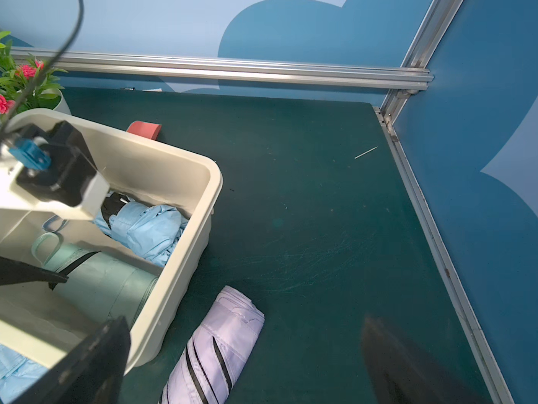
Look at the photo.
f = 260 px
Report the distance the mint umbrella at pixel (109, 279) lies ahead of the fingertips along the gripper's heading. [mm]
185 mm.

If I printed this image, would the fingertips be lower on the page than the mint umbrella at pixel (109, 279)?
Yes.

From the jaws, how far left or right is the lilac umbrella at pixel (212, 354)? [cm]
Left by 3.7 cm.

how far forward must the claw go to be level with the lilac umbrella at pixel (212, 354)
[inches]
4.6 in.

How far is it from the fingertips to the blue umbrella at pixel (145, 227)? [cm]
28.2 cm.

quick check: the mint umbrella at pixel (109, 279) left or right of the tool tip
Left.

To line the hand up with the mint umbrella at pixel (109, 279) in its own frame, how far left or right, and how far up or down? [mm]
Left by 175 mm, down by 153 mm.

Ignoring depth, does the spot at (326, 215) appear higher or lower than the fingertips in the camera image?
Higher.

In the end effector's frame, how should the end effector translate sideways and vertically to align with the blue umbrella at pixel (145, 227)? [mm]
Left by 135 mm, down by 105 mm.

